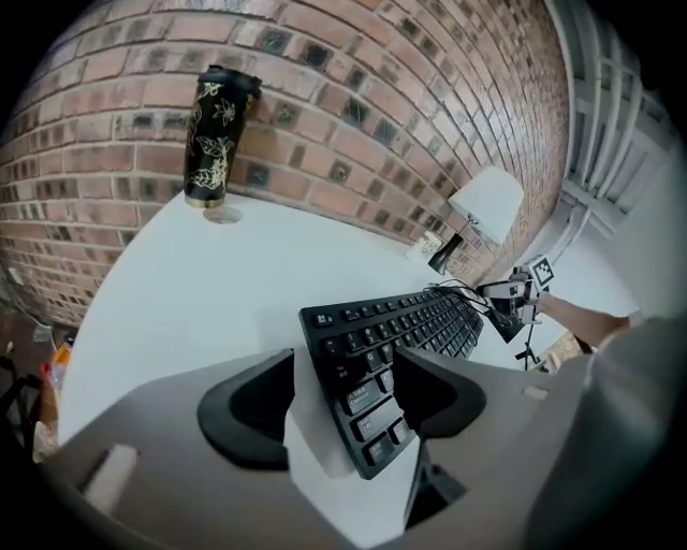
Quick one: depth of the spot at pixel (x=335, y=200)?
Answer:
It's 35.5 centimetres away.
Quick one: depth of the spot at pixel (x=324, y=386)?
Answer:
It's 9.5 centimetres away.
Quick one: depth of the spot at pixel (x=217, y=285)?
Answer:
It's 12.8 centimetres away.
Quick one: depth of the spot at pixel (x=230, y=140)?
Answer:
It's 15.1 centimetres away.
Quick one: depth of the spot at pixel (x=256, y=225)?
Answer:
It's 22.4 centimetres away.
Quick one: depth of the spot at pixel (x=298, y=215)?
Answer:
It's 31.5 centimetres away.
